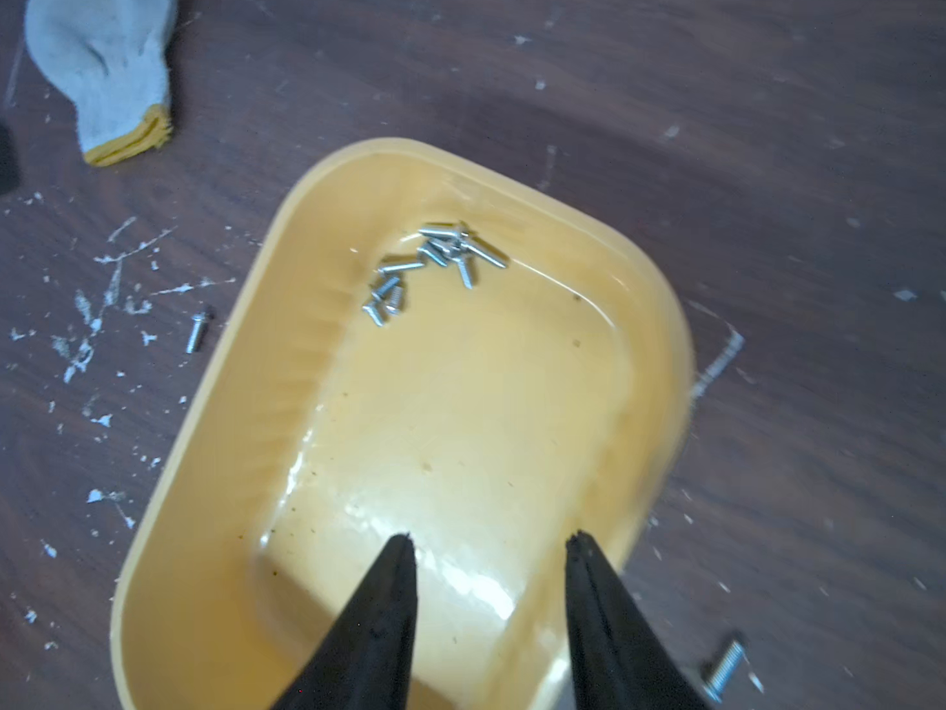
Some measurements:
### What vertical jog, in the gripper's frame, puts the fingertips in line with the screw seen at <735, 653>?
down by 107 mm

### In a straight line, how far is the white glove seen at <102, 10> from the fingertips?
381 mm

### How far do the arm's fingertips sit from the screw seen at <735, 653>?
154 mm

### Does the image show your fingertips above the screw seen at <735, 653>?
yes

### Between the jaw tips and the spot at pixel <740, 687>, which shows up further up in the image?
the jaw tips

